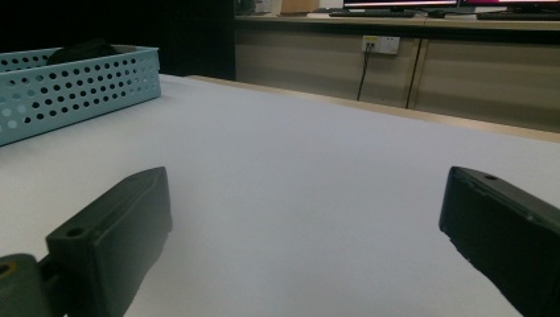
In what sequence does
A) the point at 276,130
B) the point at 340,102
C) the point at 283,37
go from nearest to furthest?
the point at 276,130 < the point at 340,102 < the point at 283,37

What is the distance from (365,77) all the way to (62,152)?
1.426 m

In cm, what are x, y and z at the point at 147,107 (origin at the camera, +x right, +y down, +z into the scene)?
(-21.9, -8.4, 47.4)

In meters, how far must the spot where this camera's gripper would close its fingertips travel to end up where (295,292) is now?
0.100

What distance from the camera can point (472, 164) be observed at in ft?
1.004

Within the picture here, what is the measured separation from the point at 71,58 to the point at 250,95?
296 mm

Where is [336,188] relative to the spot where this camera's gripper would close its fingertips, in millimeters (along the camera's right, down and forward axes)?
(45, 22, 160)

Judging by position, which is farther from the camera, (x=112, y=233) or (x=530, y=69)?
(x=530, y=69)

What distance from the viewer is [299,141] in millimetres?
356

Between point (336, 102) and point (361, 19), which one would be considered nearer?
point (336, 102)

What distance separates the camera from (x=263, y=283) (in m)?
0.183

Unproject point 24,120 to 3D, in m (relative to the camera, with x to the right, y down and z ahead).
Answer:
(-0.324, -0.047, 0.362)

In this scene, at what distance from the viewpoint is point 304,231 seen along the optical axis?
0.222 metres

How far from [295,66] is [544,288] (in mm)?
1706

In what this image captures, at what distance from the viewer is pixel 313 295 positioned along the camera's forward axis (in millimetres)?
175

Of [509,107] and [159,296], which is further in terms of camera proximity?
[509,107]

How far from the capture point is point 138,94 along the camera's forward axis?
482mm

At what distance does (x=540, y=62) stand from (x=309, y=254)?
4.816 ft

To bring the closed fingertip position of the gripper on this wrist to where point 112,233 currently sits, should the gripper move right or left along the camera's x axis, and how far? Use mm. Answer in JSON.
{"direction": "left", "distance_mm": 45}

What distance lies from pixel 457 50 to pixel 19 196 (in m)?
1.526

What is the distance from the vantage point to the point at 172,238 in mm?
217

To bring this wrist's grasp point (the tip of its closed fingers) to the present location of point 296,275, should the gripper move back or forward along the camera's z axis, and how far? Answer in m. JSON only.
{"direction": "forward", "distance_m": 0.075}

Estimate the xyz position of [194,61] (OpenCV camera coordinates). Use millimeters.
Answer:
(-345, -394, 1168)

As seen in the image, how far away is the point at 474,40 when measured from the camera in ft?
3.974

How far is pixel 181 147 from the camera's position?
347 millimetres

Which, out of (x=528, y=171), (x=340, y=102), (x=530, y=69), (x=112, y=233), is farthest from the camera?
(x=530, y=69)

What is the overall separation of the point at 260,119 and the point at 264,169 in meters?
0.141
